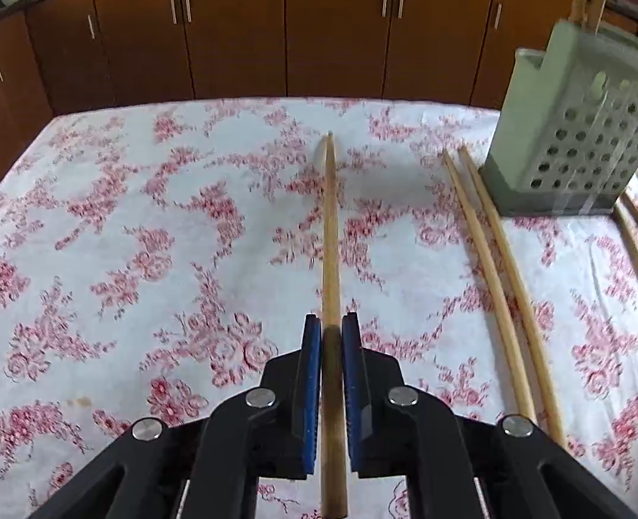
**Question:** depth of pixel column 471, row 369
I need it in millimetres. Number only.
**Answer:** 166

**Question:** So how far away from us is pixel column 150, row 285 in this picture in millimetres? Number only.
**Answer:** 193

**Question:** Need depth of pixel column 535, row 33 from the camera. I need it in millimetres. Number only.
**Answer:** 1045

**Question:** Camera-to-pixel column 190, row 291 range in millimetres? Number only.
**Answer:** 192

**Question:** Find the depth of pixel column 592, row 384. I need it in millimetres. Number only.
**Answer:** 154

